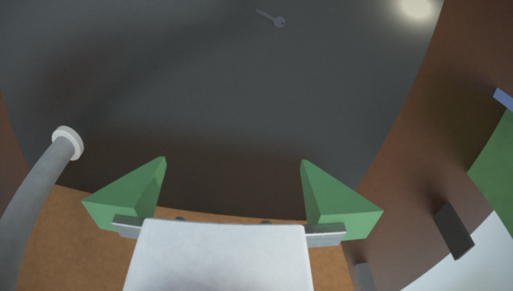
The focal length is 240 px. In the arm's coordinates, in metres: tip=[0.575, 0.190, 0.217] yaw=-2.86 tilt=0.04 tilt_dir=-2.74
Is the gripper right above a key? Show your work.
Key: pixel (276, 20)
Spot straight below the gripper: (238, 47)
Gap right in the image ≈ 0.058 m
Gap up in the image ≈ 0.049 m
Image right, in the arm's axes = (cos(yaw), sin(yaw)) = (cos(-2.86), sin(-2.86)) = (-0.961, -0.278)
Image up, in the arm's axes = (-sin(yaw), cos(yaw)) = (0.278, -0.961)
Move = gap right × image right + gap up × image up = 0.058 × (-0.961, -0.278) + 0.049 × (0.278, -0.961) = (-0.042, -0.063) m
Goal = tip + move = (0.575, 0.190) + (-0.042, -0.063) = (0.533, 0.127) m
Distance to move = √((-0.042)² + (-0.063)²) = 0.076 m
Lined up (within 0.02 m)? 0.076 ≥ 0.02, so no
